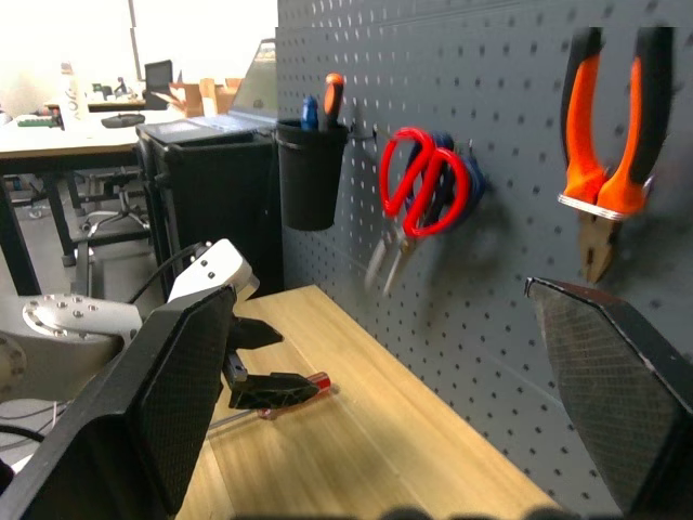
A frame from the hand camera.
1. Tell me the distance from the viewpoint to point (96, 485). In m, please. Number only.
0.060
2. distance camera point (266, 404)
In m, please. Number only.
0.336
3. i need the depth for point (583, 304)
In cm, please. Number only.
8.3
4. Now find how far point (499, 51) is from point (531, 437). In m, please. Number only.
0.307
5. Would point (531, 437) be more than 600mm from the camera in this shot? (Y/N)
N.
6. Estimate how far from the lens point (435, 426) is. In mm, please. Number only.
420
